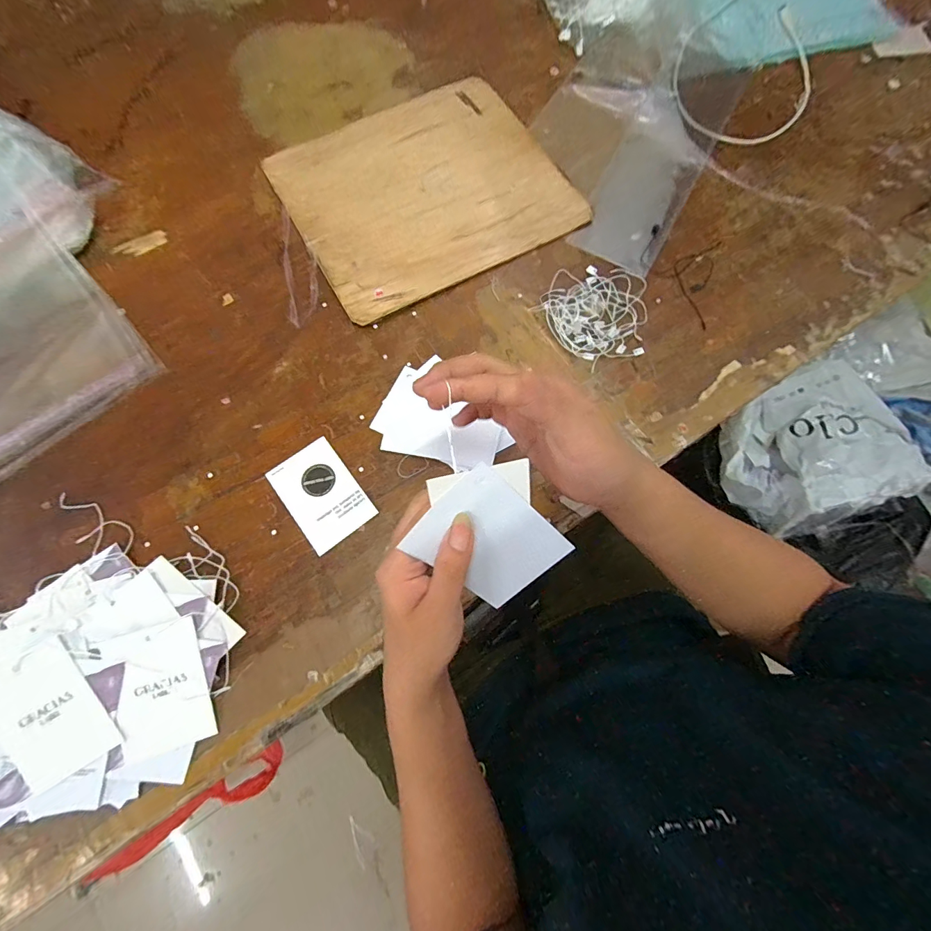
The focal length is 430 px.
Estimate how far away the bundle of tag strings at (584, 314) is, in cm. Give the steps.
Edges: (537, 311), (647, 311)
Physical size: about 11.1 cm
Apparent size = 647 - 537 = 110 px
Distance from the camera = focal length * physical size / apparent size = 430 * 11.1 / 110 = 43.4 cm
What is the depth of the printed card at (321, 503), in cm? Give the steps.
Edges: (292, 455), (347, 537)
Physical size: about 8.8 cm
Apparent size = sqrt((347 - 292)^2 + (537 - 455)^2) = 99 px
Distance from the camera = focal length * physical size / apparent size = 430 * 8.8 / 99 = 38.2 cm
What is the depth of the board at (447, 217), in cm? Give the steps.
Edges: (306, 247), (536, 142)
Physical size: about 28.2 cm
Apparent size = sqrt((536 - 306)^2 + (247 - 142)^2) = 253 px
Distance from the camera = focal length * physical size / apparent size = 430 * 28.2 / 253 = 47.9 cm
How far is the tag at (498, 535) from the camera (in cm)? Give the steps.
Edges: (438, 496), (528, 586)
Physical size: about 8.0 cm
Apparent size = sqrt((528 - 438)^2 + (586 - 496)^2) = 127 px
Distance from the camera = focal length * physical size / apparent size = 430 * 8.0 / 127 = 27.1 cm
